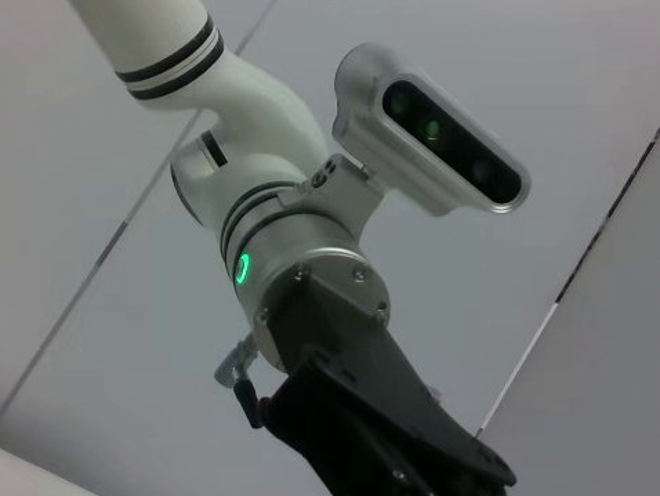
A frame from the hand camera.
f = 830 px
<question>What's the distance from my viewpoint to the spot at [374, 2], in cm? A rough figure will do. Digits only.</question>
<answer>82</answer>
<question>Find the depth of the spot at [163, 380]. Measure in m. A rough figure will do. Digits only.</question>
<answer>0.80</answer>
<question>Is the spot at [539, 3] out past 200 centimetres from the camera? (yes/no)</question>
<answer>No</answer>
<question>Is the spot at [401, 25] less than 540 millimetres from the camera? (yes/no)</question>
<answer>No</answer>
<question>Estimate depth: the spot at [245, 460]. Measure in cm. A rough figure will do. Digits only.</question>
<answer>83</answer>
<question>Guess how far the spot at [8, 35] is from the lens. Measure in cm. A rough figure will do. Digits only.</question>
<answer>72</answer>
